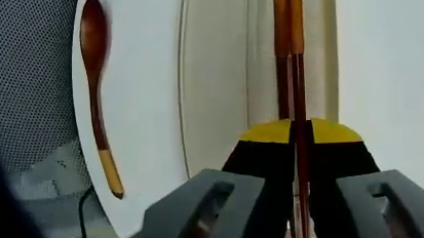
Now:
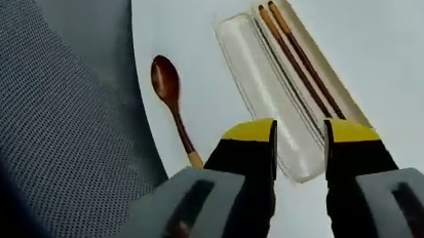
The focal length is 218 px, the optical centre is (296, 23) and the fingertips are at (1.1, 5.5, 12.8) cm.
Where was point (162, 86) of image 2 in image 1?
[86, 44]
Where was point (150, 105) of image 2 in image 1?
[77, 60]
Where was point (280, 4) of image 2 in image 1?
out of view
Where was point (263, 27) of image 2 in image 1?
out of view
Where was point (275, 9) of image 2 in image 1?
out of view
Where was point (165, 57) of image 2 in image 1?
[100, 3]
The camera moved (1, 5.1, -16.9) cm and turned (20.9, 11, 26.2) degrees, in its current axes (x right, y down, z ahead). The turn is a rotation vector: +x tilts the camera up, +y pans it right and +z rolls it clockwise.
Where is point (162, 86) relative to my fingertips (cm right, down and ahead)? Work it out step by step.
Match in image 1: (86, 44)
Lens distortion: too large to triangulate
Depth by eye ≈ 22.5 cm
Right of the camera ≈ -16.6 cm
Down from the camera ≈ 7.9 cm
Offset = (right, down, depth) − fingertips = (-16.6, 7.9, 22.5) − (1.1, 5.5, 12.8) = (-17.7, 2.4, 9.7) cm
Between the fingers? no
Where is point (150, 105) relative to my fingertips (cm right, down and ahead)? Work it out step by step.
Match in image 1: (77, 60)
Lens distortion: too large to triangulate
Depth by eye ≈ 22.0 cm
Right of the camera ≈ -18.9 cm
Down from the camera ≈ 10.6 cm
Offset = (right, down, depth) − fingertips = (-18.9, 10.6, 22.0) − (1.1, 5.5, 12.8) = (-20.0, 5.1, 9.2) cm
Between the fingers? no
